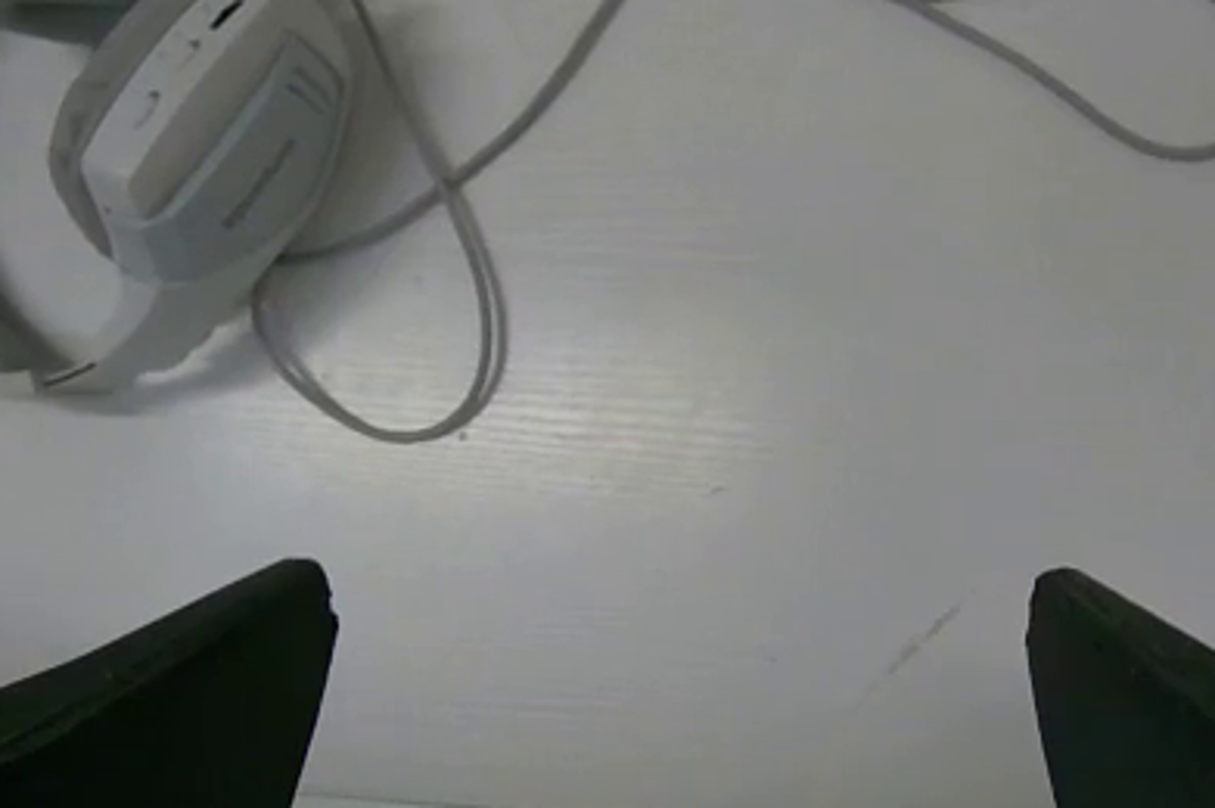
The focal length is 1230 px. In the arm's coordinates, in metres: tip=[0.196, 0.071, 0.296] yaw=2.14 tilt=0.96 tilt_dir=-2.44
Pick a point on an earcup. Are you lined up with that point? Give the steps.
Earcup: at (122, 48)
Where the gripper would land if lowered vertically: (866, 553)
Offset right in the picture ≈ -0.229 m
Offset up in the picture ≈ 0.162 m
Picture right, in the arm's axes = (cos(yaw), sin(yaw)) = (cos(2.14), sin(2.14)) = (-0.539, 0.842)
Picture up, in the arm's axes = (-sin(yaw), cos(yaw)) = (-0.842, -0.539)
Move = offset right × picture right + offset up × picture up = -0.229 × (-0.539, 0.842) + 0.162 × (-0.842, -0.539) = (-0.013, -0.280) m
Goal = tip + move = (0.196, 0.071) + (-0.013, -0.280) = (0.183, -0.209) m
Length of the move = √((-0.013)² + (-0.280)²) = 0.280 m
Lined up (within 0.02 m)? 0.280 ≥ 0.02, so no
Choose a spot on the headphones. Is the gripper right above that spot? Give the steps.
Headphones: at (200, 125)
Where the gripper would land if lowered vertically: (866, 553)
Offset right in the picture ≈ -0.204 m
Offset up in the picture ≈ 0.136 m
Picture right, in the arm's axes = (cos(yaw), sin(yaw)) = (cos(2.14), sin(2.14)) = (-0.539, 0.842)
Picture up, in the arm's axes = (-sin(yaw), cos(yaw)) = (-0.842, -0.539)
Move = offset right × picture right + offset up × picture up = -0.204 × (-0.539, 0.842) + 0.136 × (-0.842, -0.539) = (-0.005, -0.245) m
Goal = tip + move = (0.196, 0.071) + (-0.005, -0.245) = (0.191, -0.174) m
Length of the move = √((-0.005)² + (-0.245)²) = 0.245 m
Lined up (within 0.02 m)? 0.245 ≥ 0.02, so no
